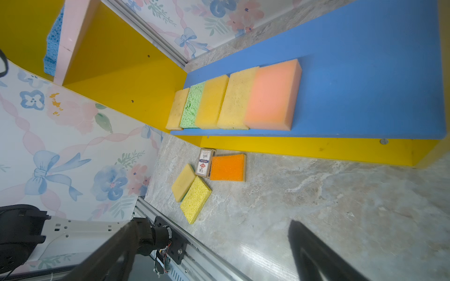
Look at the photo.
Once the photo is flipped left to right, which side of the frame holds the blue sponge at (50, 57), right or left? -> right
Told to pick the object farther left in the photo, which should the robot choose: the yellow sponge at (199, 192) or the blue sponge at (50, 57)? -> the blue sponge
